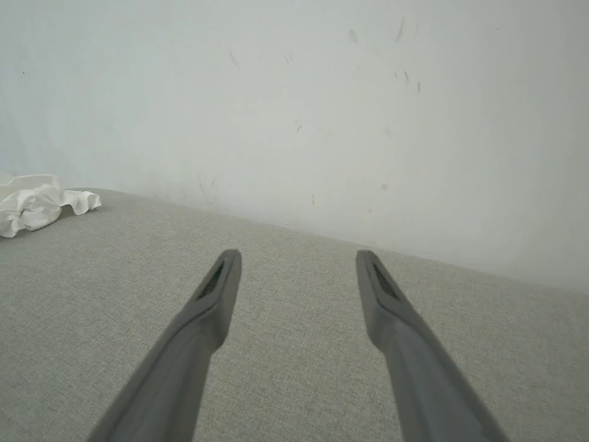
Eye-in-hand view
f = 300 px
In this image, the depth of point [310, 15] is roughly 41.0 centimeters.
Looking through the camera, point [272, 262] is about 36.0 centimeters away.
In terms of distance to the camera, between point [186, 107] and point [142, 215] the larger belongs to point [186, 107].
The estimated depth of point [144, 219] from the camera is 46.5 centimeters.
